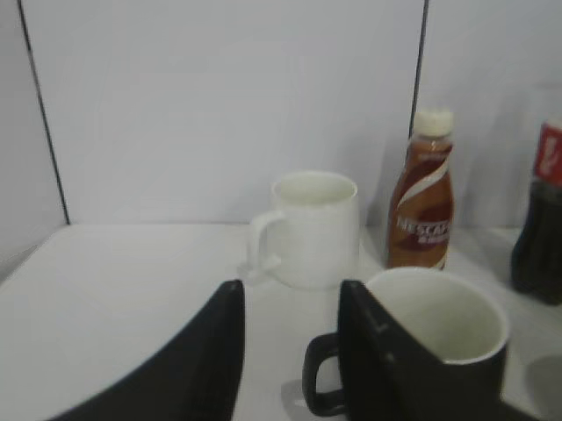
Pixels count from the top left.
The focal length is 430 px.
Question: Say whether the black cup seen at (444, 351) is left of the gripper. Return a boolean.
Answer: False

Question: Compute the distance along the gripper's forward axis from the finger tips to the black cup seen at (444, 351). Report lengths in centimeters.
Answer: Close to 11.4 centimeters.

